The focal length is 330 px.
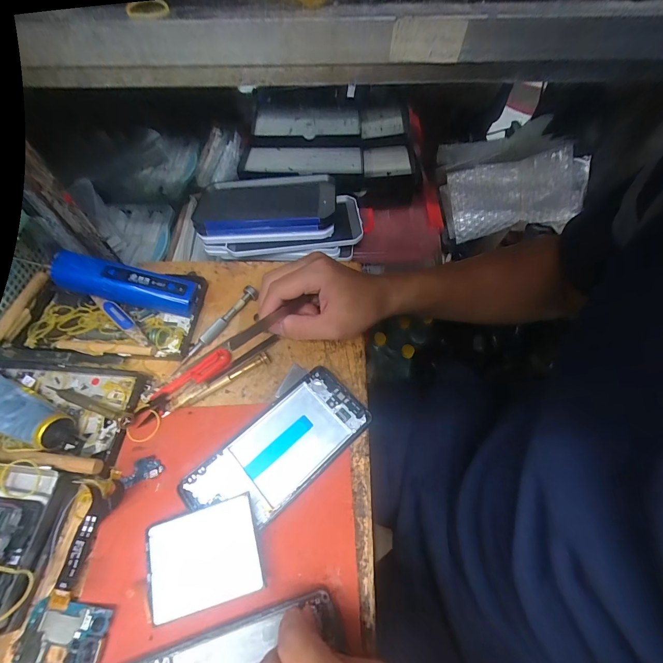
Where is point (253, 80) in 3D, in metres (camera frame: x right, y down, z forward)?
(-0.057, -0.184, 0.246)

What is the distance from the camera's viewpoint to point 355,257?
1.489 feet

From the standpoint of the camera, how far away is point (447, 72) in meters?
0.234

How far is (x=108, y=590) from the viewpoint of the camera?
0.247 meters

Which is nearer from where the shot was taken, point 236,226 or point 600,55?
point 600,55

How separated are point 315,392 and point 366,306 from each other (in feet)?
0.310

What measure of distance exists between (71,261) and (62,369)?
0.105 metres

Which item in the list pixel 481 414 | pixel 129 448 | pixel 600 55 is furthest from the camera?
pixel 481 414

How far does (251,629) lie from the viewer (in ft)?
0.767

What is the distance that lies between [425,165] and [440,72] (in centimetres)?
37.2

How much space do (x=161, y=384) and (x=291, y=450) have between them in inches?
5.79

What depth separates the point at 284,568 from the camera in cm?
25.3

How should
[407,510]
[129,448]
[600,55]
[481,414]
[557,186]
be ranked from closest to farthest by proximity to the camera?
[600,55] → [129,448] → [481,414] → [407,510] → [557,186]

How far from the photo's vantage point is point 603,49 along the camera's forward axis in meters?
0.218

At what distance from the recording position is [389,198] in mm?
480

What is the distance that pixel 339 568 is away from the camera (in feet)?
0.825

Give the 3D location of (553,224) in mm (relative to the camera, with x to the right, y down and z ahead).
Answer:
(351, -169, 528)

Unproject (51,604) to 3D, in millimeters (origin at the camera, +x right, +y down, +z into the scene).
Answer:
(-202, 197, 241)

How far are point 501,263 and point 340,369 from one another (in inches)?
8.23

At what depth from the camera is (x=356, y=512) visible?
27.5 cm

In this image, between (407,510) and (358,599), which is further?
(407,510)

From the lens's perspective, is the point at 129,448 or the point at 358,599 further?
the point at 129,448

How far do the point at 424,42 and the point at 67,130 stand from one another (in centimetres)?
71.9
